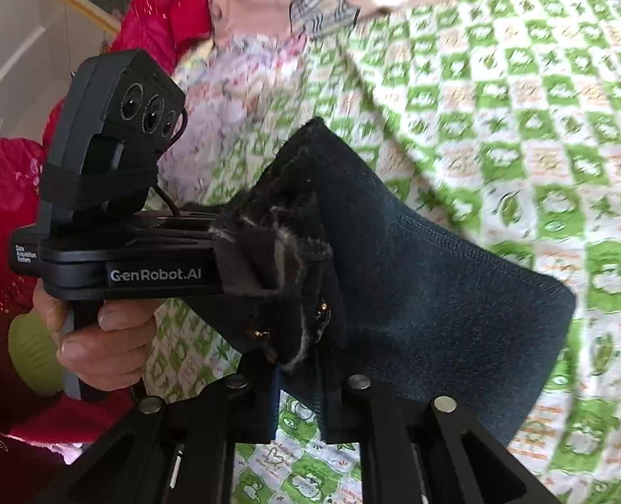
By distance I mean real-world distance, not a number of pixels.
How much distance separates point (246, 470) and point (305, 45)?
653 millimetres

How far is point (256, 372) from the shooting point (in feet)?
0.299

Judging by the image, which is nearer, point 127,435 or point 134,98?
point 127,435

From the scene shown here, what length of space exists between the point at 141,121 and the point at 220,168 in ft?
1.307

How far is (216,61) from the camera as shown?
52.5cm

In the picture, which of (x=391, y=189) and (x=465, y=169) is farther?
(x=391, y=189)

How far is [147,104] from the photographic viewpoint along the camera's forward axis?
10.5cm

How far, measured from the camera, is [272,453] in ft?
0.604

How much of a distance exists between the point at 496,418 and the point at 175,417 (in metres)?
0.159

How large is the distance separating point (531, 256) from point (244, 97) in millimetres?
515

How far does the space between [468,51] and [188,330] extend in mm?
488

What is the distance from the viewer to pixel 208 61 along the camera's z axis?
544mm

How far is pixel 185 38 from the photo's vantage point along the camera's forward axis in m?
0.451

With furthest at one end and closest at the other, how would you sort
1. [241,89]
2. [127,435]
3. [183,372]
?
1. [241,89]
2. [183,372]
3. [127,435]

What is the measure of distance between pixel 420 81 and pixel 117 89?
307 mm

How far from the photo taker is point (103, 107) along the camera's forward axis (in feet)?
0.239

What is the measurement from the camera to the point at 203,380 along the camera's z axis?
0.267 metres

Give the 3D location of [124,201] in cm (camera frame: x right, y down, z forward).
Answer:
(-9.0, -2.5, 11.3)

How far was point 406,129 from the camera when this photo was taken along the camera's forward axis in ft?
0.812

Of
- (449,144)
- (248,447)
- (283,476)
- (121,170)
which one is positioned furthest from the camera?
(449,144)

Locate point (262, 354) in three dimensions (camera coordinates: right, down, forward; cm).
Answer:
(-1.8, 3.9, 9.9)

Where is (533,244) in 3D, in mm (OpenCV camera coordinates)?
(149, -5, 145)

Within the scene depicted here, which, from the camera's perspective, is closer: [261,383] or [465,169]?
[261,383]
